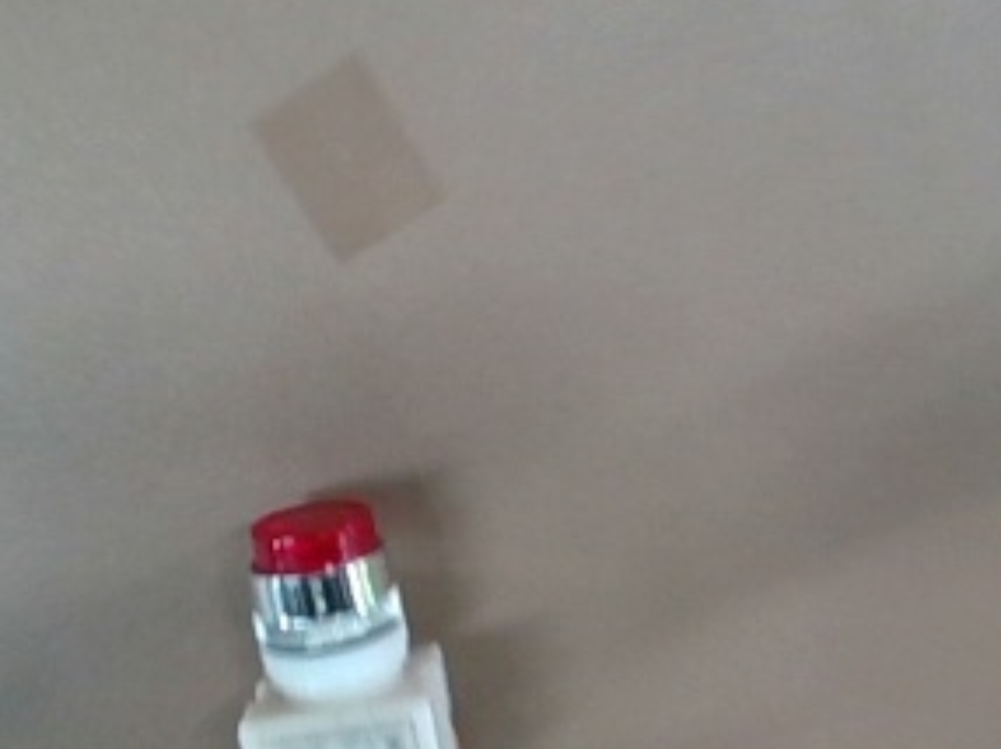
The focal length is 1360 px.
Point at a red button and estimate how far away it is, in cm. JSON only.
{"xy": [316, 533], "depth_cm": 24.8}
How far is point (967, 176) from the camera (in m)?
0.251
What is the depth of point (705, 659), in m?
0.281
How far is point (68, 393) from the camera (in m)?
0.260
